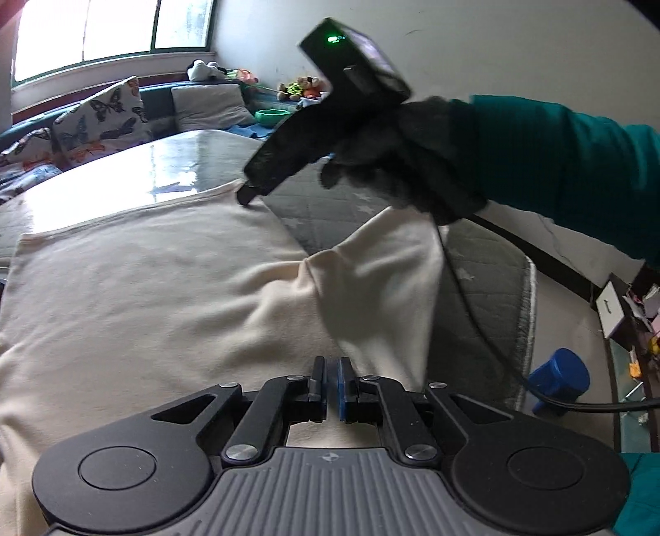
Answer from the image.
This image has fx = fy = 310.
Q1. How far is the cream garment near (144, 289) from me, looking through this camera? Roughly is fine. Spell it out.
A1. twenty centimetres

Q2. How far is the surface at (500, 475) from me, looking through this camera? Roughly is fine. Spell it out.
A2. five centimetres

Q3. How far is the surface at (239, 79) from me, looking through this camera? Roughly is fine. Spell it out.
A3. two hundred six centimetres

